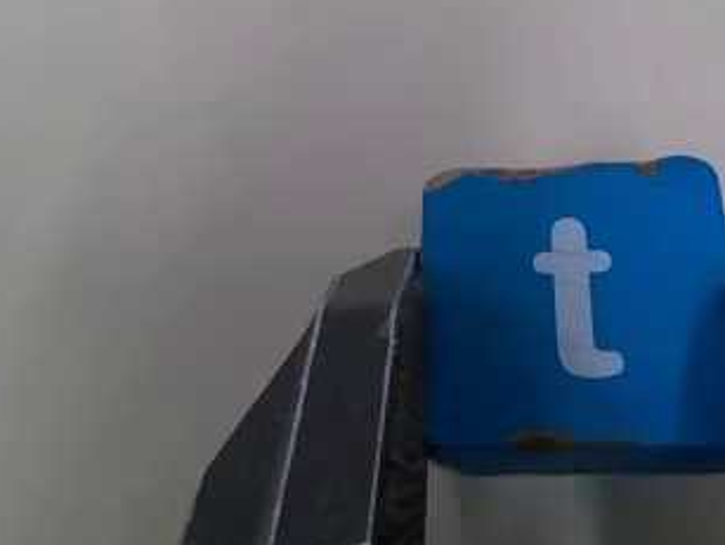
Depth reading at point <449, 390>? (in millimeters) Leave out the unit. 93
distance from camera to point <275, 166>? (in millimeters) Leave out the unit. 122
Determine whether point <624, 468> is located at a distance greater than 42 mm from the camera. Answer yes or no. Yes.
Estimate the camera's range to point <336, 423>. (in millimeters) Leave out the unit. 69
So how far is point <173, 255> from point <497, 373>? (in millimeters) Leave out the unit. 45
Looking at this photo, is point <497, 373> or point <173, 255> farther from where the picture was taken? point <173, 255>
